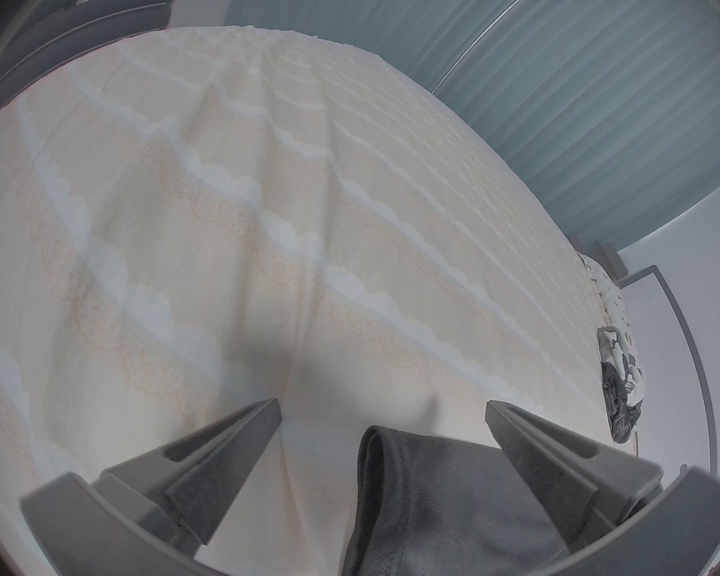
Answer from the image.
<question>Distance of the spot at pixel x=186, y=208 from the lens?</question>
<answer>4.0 inches</answer>
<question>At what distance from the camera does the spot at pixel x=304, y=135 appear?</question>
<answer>6.7 inches</answer>
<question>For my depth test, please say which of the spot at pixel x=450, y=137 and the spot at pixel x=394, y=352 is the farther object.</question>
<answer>the spot at pixel x=450, y=137</answer>
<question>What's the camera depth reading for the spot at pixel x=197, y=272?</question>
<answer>3.6 inches</answer>
